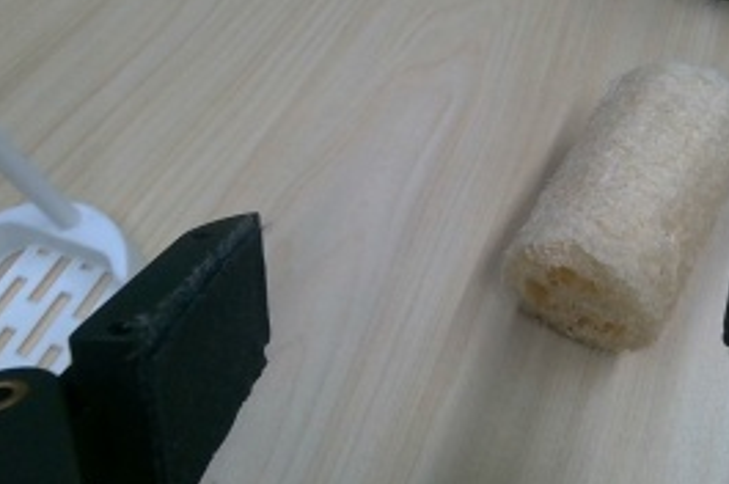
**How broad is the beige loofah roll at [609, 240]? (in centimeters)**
For the beige loofah roll at [609, 240], the width is 4.5 cm.

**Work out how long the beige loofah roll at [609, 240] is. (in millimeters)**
Measured end to end, the beige loofah roll at [609, 240] is approximately 89 mm.

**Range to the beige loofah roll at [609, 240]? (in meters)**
Relative to the camera, the beige loofah roll at [609, 240] sits at a depth of 0.151 m.

